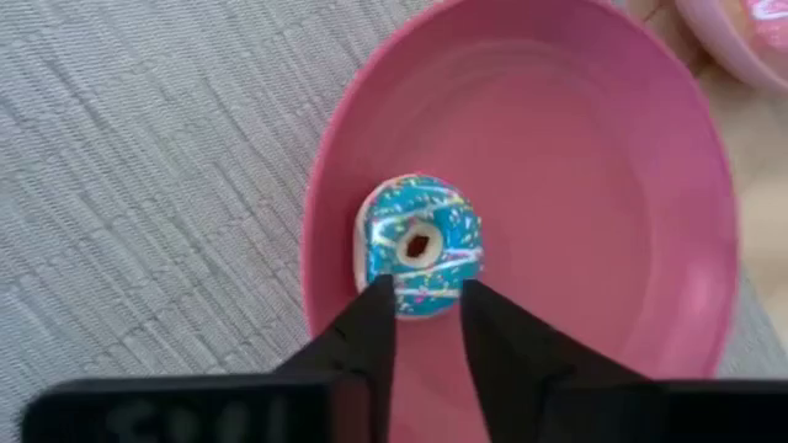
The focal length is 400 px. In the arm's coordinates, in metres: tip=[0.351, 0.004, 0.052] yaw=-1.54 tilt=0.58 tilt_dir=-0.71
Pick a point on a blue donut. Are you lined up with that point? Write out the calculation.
Blue donut: pixel (420, 246)
Spot straight below the gripper: (401, 288)
Error right in the picture ≈ 0.008 m
Error up in the picture ≈ 0.014 m
Picture right, in the arm's axes = (cos(yaw), sin(yaw)) = (cos(-1.54), sin(-1.54)) = (0.031, -1.000)
Picture up, in the arm's axes = (-sin(yaw), cos(yaw)) = (1.000, 0.031)
Move = error right · picture right + error up · picture up = 0.008 · (0.031, -1.000) + 0.014 · (1.000, 0.031) = (0.014, -0.008) m
Goal = tip + move = (0.351, 0.004) + (0.014, -0.008) = (0.365, -0.004) m
Distance to move = √(0.014² + (-0.008)²) = 0.016 m
Lined up (within 0.02 m)? 0.016 < 0.02, so yes
